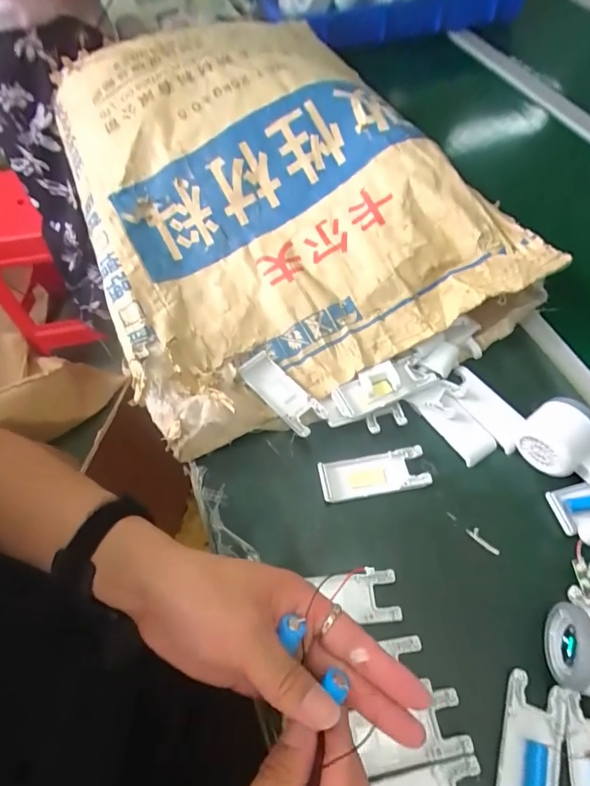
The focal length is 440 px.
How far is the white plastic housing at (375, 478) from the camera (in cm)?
42.7
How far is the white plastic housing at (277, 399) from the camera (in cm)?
47.1
